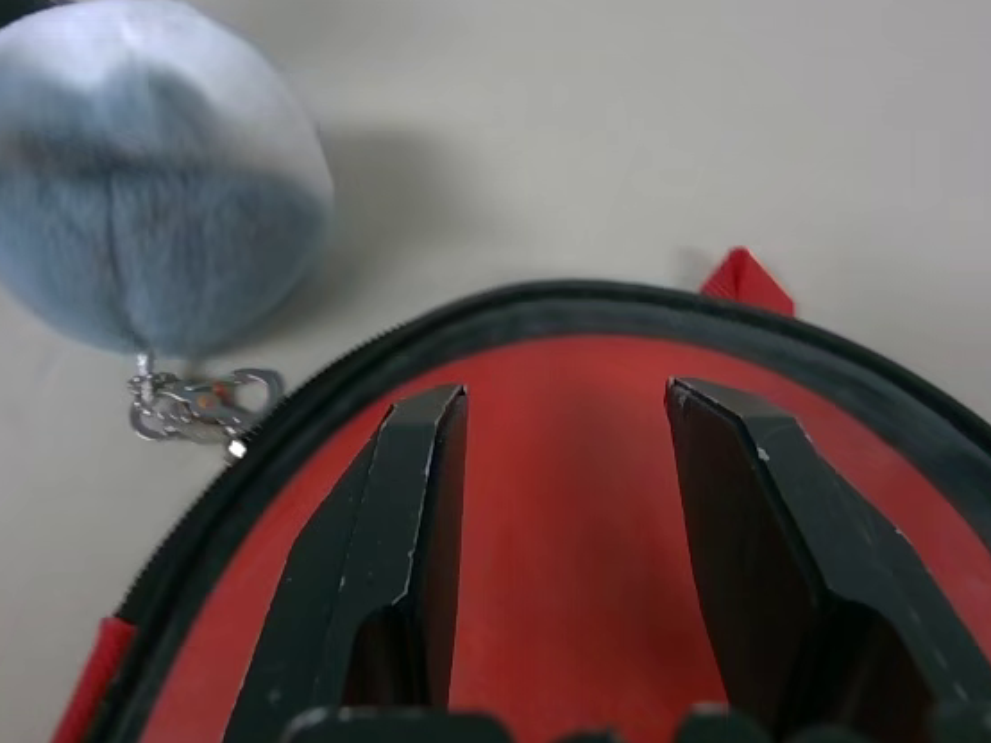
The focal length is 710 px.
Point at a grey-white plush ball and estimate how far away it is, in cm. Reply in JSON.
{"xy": [135, 169], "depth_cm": 12.7}
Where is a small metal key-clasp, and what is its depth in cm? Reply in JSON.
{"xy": [190, 405], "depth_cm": 16.3}
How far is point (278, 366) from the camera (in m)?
0.169
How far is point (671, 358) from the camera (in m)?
0.149
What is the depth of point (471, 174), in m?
0.196
